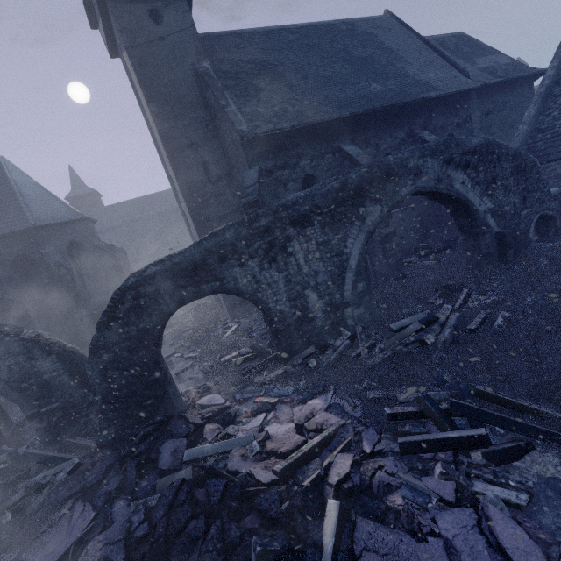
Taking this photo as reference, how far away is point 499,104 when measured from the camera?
52.9 feet

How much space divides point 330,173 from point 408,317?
23.5 ft

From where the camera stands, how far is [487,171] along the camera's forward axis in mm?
9102

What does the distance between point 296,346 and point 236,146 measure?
8.10 m

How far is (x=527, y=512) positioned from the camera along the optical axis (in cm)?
343

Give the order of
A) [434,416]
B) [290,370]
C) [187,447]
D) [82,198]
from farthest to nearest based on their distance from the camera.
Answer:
[82,198]
[290,370]
[187,447]
[434,416]

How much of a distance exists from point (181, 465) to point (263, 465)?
1.87 m

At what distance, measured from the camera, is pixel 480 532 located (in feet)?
10.6

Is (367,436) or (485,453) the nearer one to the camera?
(485,453)

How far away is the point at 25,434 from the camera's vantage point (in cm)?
873

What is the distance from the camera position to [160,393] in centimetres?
689

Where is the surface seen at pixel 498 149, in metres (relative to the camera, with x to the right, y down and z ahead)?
(7.09, -4.26, 9.12)

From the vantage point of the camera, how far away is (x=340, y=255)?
26.0ft

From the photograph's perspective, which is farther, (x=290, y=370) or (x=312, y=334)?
(x=312, y=334)

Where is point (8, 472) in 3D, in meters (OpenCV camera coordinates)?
(-6.90, 4.88, 7.11)

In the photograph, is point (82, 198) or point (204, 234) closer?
point (204, 234)

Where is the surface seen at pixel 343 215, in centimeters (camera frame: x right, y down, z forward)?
(173, -181, 776)

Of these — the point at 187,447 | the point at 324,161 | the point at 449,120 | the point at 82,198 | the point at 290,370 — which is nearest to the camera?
the point at 187,447

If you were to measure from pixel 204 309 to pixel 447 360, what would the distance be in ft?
43.9

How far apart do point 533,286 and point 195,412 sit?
9659mm

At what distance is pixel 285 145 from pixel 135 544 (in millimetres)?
11847

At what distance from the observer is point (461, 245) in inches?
396

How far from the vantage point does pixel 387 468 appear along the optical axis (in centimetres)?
439
